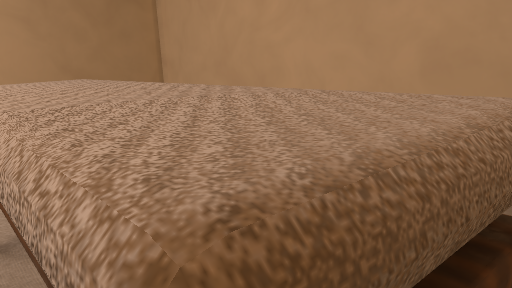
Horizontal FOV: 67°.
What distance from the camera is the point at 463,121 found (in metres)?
0.297

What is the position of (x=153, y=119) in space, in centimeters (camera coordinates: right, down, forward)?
(-9.9, -2.4, 37.1)

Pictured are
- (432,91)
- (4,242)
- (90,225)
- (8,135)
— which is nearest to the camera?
(90,225)

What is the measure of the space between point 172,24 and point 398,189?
3.893m

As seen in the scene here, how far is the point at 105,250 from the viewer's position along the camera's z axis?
0.491 feet

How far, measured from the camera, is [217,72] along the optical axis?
3364 mm

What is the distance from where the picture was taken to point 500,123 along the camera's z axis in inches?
12.01

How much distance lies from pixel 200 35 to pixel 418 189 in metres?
3.455

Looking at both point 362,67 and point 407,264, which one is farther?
point 362,67

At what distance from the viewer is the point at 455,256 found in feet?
1.146

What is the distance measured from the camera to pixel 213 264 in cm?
13.0

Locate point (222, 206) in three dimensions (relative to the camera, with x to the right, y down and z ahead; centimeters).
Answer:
(-1.3, 2.5, 15.2)

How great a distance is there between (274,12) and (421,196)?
269.1 cm

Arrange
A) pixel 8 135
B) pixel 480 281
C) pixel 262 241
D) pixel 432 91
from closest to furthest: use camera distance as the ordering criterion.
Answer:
pixel 262 241 < pixel 480 281 < pixel 8 135 < pixel 432 91

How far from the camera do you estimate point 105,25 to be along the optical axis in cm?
366.7

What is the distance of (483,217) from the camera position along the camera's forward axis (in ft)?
0.823

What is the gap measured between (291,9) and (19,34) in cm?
230.4

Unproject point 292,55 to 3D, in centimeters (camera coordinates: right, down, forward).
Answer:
(25.1, -61.0, 266.0)

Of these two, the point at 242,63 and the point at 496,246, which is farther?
the point at 242,63

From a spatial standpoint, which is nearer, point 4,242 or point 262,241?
point 262,241

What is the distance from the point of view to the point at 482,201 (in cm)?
24.2

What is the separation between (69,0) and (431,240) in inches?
154.04

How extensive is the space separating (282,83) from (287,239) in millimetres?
2684
